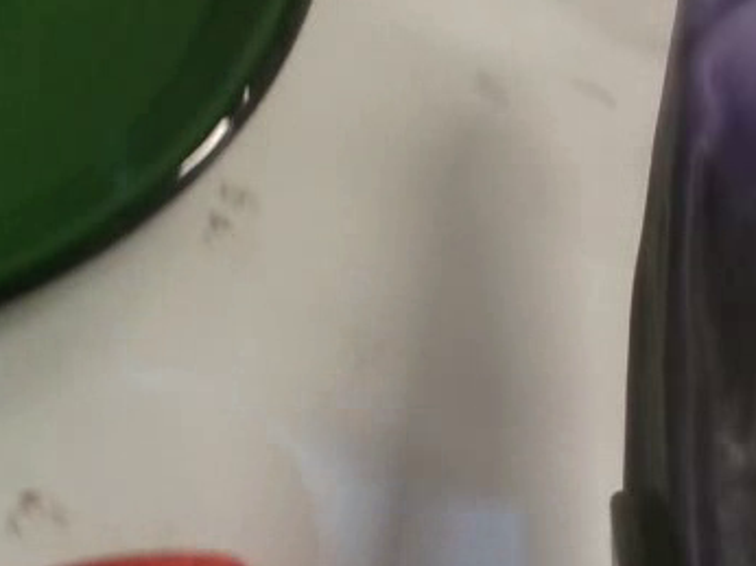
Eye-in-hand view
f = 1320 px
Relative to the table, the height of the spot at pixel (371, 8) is 0 cm.
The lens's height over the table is 28 cm.
